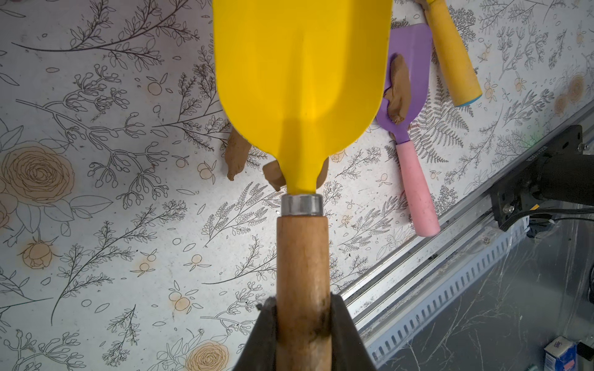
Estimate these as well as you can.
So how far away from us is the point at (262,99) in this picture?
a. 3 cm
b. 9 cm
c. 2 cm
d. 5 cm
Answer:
b
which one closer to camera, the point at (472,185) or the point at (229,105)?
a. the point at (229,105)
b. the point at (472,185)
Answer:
a
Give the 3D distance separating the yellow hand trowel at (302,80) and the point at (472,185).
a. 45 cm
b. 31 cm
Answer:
b
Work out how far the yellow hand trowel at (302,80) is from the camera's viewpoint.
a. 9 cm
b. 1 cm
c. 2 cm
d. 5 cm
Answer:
a
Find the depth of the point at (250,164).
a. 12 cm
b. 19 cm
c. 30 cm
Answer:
b
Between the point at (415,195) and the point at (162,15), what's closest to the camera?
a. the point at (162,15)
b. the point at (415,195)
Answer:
a
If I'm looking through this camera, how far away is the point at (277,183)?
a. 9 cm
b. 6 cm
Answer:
a
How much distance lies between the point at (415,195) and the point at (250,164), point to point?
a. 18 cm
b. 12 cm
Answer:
a
